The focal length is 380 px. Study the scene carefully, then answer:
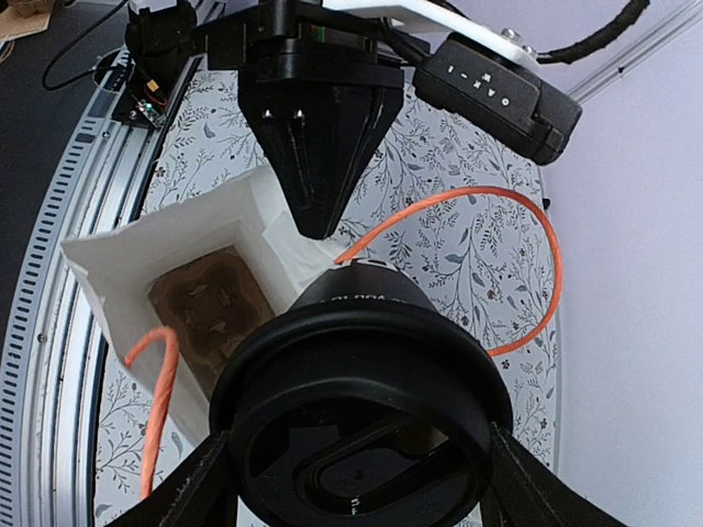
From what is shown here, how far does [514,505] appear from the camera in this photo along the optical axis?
0.07 meters

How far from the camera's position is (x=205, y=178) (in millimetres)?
454

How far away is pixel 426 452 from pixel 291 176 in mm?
132

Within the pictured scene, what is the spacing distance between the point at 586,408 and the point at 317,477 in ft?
2.15

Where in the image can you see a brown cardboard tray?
(210, 309)

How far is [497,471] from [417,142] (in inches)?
23.61

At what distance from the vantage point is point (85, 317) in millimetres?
349

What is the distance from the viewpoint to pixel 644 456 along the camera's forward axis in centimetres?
40.9

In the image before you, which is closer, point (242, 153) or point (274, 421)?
point (274, 421)

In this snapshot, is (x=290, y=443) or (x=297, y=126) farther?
(x=297, y=126)

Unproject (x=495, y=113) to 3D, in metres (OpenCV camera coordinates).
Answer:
(0.042, -0.044, 0.099)

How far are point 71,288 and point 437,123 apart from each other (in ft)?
2.10

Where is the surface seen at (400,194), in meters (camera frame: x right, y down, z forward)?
(0.073, -0.102, 0.568)

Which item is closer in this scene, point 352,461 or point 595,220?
point 352,461

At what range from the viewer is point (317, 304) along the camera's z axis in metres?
0.09

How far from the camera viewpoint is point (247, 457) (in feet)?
0.27

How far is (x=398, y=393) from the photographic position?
0.247 ft

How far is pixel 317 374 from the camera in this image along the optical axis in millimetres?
79
